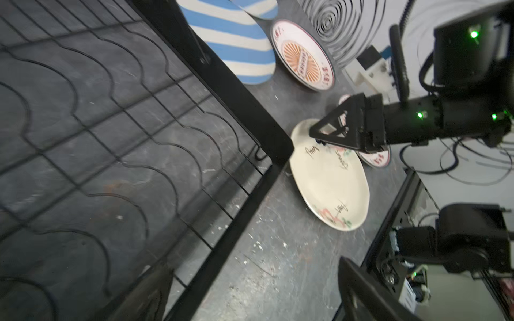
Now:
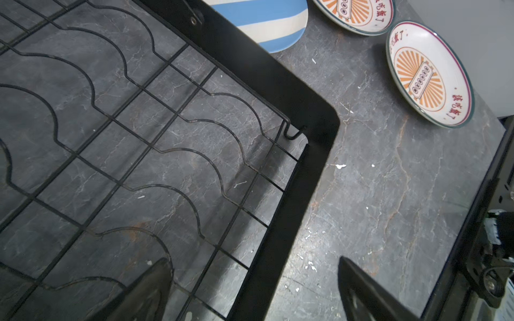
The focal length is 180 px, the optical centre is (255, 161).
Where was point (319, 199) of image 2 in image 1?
[270, 195]
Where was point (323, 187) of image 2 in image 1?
[275, 187]
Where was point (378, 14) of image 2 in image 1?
[324, 79]
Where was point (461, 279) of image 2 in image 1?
[373, 275]
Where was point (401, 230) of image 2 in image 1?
[331, 231]
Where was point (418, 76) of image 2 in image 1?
hidden
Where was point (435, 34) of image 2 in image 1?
hidden
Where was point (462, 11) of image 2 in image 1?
hidden
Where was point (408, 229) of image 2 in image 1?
[337, 232]
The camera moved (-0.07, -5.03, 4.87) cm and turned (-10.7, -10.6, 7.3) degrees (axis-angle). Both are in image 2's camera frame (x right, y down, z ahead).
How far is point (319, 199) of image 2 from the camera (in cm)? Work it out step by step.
Same point in image 1: (270, 195)
Lens distortion: small
Corrected for the turn = (270, 195) rotated by (10.7, 10.6, -7.3) degrees = (306, 157)
Disparity in y = 157 - 199 = -42 px
Pixels from centre = 157 - 161 = -4 px
Depth = (focal length * move down - pixels from centre * move ahead) / disparity = (180 * (-5.03) - (-4) * 4.87) / (-42) = (-905.4 - (-19.48)) / (-42) = -885.92 / (-42) = 21.1 cm
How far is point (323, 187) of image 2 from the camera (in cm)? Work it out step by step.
Same point in image 1: (275, 187)
Lens distortion: small
Corrected for the turn = (275, 187) rotated by (10.7, 10.6, -7.3) degrees = (311, 149)
Disparity in y = 149 - 187 = -38 px
Pixels from centre = 149 - 161 = -12 px
Depth = (focal length * move down - pixels from centre * move ahead) / disparity = (180 * (-5.03) - (-12) * 4.87) / (-38) = (-905.4 - (-58.44)) / (-38) = -846.96 / (-38) = 22.3 cm
